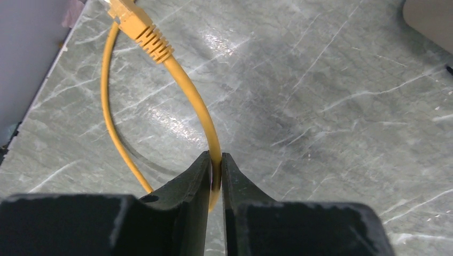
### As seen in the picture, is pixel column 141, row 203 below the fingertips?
yes

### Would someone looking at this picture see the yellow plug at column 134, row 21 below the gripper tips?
no

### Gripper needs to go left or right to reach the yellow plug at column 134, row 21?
left

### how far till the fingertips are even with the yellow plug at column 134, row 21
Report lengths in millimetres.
21

